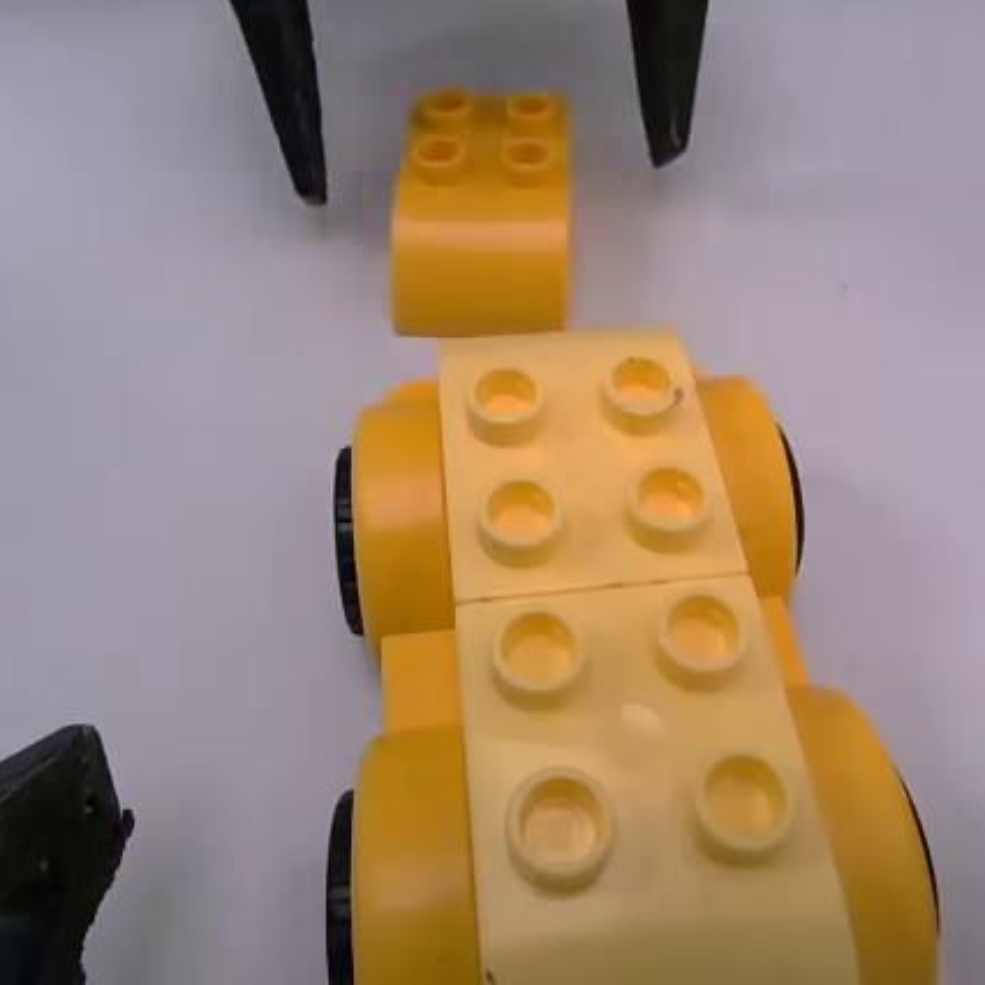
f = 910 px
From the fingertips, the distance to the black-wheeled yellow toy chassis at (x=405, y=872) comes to 2 centimeters.
